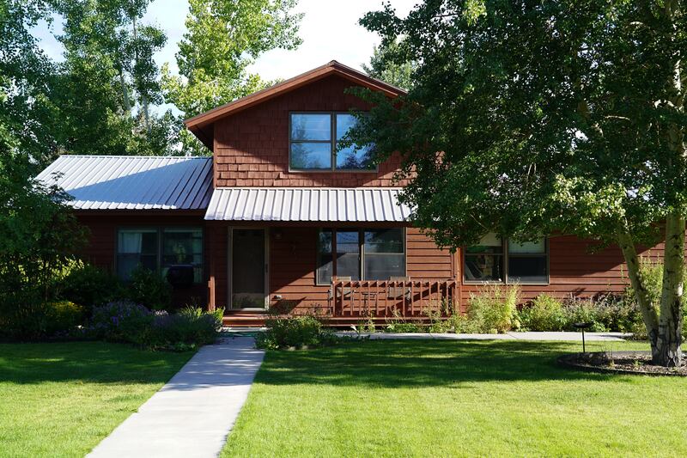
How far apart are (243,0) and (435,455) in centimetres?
3123

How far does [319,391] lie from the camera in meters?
9.66

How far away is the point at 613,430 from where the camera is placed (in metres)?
7.48

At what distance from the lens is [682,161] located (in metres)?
10.3

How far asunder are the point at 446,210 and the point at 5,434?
6.61 m

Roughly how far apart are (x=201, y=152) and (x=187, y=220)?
1716cm

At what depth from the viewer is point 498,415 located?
27.0 feet

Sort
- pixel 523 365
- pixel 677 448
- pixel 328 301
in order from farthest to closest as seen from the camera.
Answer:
pixel 328 301, pixel 523 365, pixel 677 448

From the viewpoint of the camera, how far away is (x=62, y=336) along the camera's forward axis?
1566cm

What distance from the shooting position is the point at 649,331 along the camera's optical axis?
38.3 feet

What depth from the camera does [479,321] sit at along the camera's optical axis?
17.0m

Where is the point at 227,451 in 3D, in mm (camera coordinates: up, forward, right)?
(-2018, 6637, -1048)

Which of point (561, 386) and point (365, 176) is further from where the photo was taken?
point (365, 176)

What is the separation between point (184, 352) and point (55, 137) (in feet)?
15.1

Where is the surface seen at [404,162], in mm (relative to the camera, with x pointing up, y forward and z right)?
(1184, 13094, 1084)

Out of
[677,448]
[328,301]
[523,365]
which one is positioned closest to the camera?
[677,448]

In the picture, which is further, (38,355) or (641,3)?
(38,355)

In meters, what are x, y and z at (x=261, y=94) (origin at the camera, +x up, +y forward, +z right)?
(3.31, 18.09, -2.03)

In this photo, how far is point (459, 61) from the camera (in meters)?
12.2

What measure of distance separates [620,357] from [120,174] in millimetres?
14894

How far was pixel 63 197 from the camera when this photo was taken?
1612cm

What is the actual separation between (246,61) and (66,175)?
16.5m
